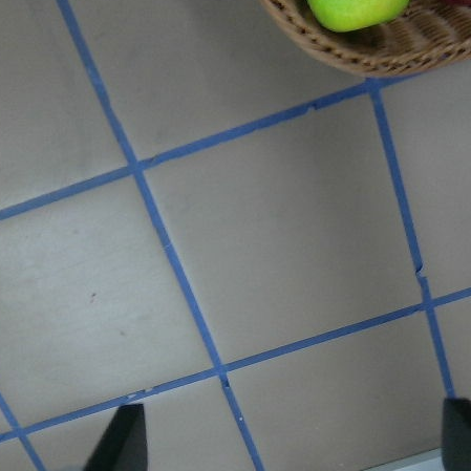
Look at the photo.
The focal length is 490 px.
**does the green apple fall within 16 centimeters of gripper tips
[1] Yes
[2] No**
2

